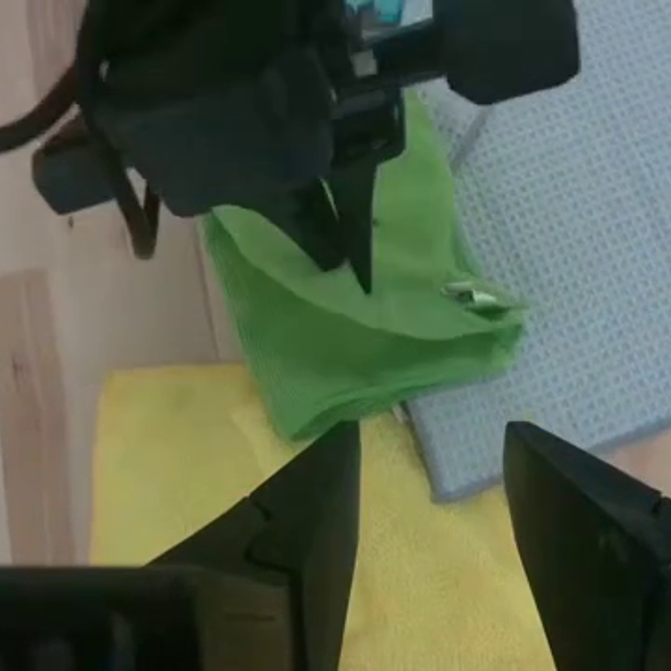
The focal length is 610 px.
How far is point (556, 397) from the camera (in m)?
0.350
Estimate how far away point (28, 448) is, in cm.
34.7
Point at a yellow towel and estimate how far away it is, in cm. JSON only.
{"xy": [189, 446], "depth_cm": 34.3}
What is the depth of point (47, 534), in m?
0.337
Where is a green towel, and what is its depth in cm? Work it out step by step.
Pixel: (349, 351)
Opposite edges: (239, 335), (457, 233)
Size in the image = √((457 - 239)² + (335 - 233)²) = 241 px
True size ≈ 13.7 cm
Depth = focal length · true size / size in the image = 610 · 13.7 / 241 = 34.7 cm
